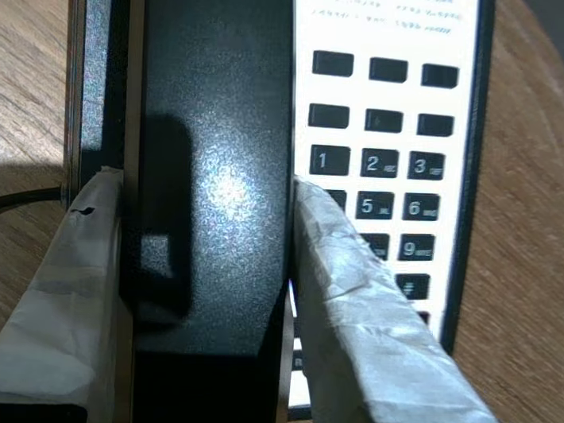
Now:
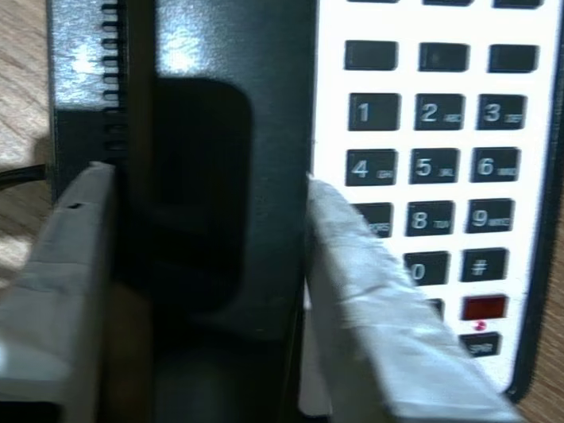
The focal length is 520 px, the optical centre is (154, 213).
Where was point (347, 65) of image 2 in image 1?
[310, 122]
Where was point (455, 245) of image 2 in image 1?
[389, 270]
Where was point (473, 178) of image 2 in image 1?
[404, 217]
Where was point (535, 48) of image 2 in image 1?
[451, 118]
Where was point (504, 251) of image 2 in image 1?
[427, 277]
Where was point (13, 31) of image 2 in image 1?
[34, 72]
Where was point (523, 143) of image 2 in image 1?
[442, 191]
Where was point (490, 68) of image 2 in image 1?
[418, 131]
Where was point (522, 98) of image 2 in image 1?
[442, 156]
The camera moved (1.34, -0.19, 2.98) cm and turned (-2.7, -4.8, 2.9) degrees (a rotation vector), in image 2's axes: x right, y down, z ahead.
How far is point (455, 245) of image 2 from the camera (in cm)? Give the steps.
In image 1: (389, 270)
Lens distortion: small
Corrected for the turn = (389, 270) rotated by (2.7, 4.8, -2.9) degrees = (445, 234)
Disparity in y = 234 − 245 = -11 px
Pixels from centre = 234 − 213 = 21 px
Depth = (focal length × move down − pixels from centre × move ahead) ÷ disparity = (520 × (-0.19) − 21 × 2.98) ÷ (-11) = (-98.8 − 62.58) ÷ (-11) = -161.38 ÷ (-11) = 14.7 cm
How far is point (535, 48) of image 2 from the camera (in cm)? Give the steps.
In image 1: (451, 118)
Lens distortion: small
Corrected for the turn = (451, 118) rotated by (2.7, 4.8, -2.9) degrees = (509, 69)
Disparity in x = 509 − 535 = -26 px
Pixels from centre = 509 − 154 = 355 px
Depth = (focal length × move right − pixels from centre × move ahead) ÷ disparity = (520 × 1.34 − 355 × 2.98) ÷ (-26) = (696.8 − 1057.9) ÷ (-26) = -361.1 ÷ (-26) = 13.9 cm
